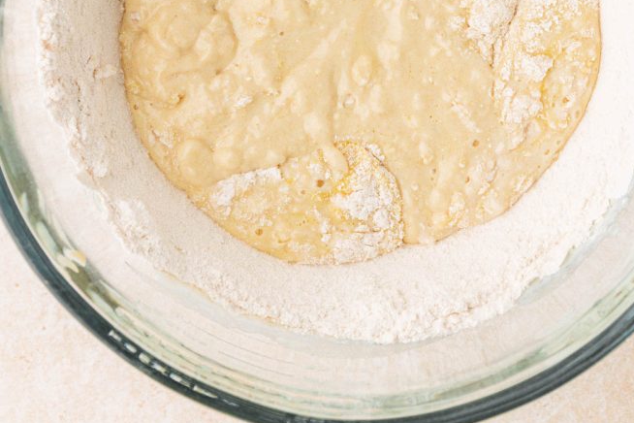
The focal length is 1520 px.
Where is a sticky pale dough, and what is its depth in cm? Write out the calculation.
Position in the image: (356, 29)
Opposite edges: (123, 23), (597, 36)
Apparent size = √((597 - 123)² + (36 - 23)²) = 474 px
Actual size ≈ 14.8 cm
Distance = focal length × actual size / apparent size = 1520 × 14.8 / 474 = 47.5 cm
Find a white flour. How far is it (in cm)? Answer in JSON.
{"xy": [406, 271], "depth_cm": 48.3}
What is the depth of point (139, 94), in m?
0.476
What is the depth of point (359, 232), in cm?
47.9
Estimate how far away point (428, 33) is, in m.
0.473
